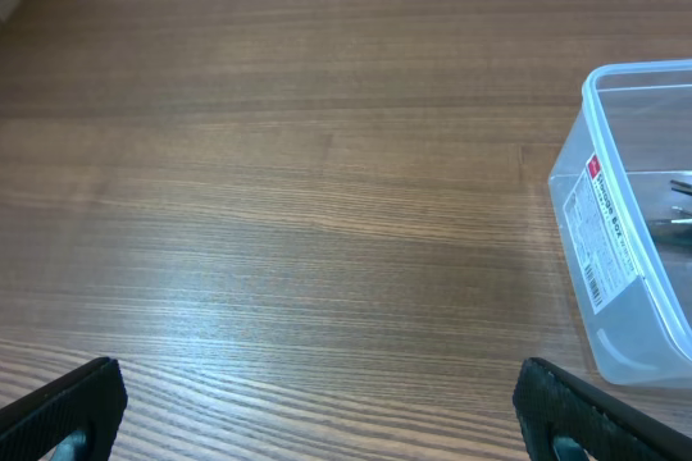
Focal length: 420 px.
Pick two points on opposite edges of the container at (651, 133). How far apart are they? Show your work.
Actual size ~ 18.6 cm
Opposite edges: (641, 63), (641, 384)
Apparent size = 384 - 63 = 321 px
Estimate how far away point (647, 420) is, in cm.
6.5
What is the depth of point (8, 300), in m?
0.334
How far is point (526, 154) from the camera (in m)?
0.348
